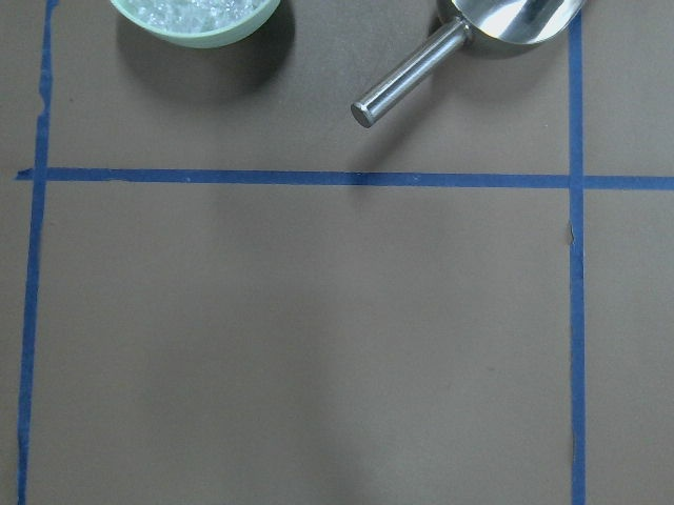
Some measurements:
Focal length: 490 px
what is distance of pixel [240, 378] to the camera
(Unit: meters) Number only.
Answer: 0.354
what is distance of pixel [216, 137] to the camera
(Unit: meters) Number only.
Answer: 0.364
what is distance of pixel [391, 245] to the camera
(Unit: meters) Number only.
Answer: 0.359
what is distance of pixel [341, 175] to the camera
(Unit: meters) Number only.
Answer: 0.362
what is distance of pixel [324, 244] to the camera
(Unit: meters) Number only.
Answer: 0.359
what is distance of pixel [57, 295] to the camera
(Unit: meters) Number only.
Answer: 0.359
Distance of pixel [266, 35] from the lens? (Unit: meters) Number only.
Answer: 0.368
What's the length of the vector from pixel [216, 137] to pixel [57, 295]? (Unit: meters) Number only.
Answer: 0.165
